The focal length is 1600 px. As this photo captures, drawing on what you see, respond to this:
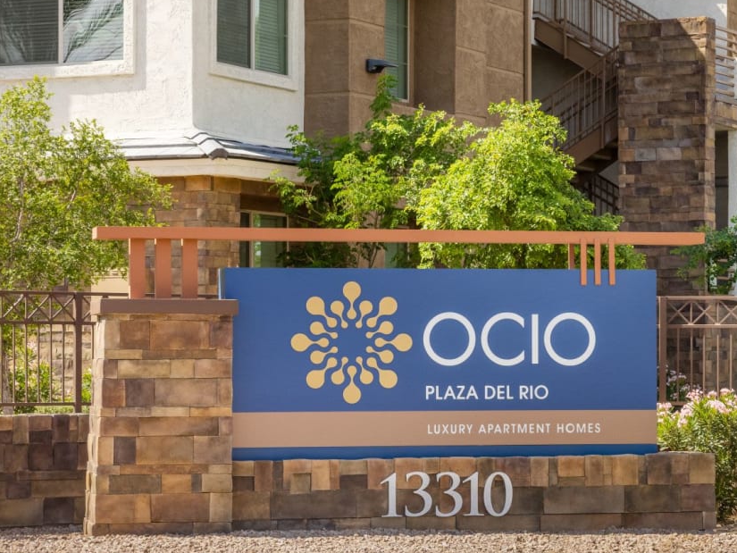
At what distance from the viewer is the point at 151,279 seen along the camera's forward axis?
809 inches

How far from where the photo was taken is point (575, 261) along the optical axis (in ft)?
70.3

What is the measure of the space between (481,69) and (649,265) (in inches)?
159

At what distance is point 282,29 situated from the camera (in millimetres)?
22037

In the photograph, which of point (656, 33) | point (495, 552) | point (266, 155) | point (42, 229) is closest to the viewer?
point (495, 552)

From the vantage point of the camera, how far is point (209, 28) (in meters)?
20.5

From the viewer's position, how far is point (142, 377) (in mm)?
13142

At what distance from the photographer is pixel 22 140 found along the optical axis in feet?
57.1

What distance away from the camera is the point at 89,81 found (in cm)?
2085

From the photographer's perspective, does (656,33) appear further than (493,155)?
Yes

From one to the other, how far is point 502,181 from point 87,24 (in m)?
5.87

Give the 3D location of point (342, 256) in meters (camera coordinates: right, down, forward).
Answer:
(-0.35, -0.27, 21.78)

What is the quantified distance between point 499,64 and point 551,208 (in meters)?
6.47

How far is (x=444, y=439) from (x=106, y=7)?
9.61 m

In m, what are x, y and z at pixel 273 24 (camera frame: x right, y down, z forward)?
(-1.29, -3.43, 21.87)

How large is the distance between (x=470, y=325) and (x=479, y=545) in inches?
82.9

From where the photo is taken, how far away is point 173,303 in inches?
520

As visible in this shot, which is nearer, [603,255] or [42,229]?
[42,229]

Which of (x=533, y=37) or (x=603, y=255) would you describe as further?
(x=533, y=37)

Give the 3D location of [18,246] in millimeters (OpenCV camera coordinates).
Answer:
(-3720, -322, 17105)

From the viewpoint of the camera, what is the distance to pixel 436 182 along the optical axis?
788 inches

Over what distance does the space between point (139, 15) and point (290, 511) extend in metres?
9.23

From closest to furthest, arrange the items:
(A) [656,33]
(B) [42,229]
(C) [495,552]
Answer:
(C) [495,552]
(B) [42,229]
(A) [656,33]
